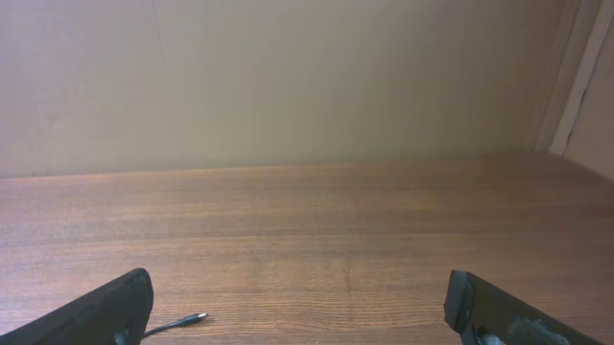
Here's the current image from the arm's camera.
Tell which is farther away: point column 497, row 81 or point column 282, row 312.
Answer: Point column 497, row 81
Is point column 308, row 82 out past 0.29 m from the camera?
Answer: Yes
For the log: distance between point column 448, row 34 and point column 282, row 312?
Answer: 0.542 m
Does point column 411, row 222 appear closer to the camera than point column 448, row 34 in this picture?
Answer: Yes
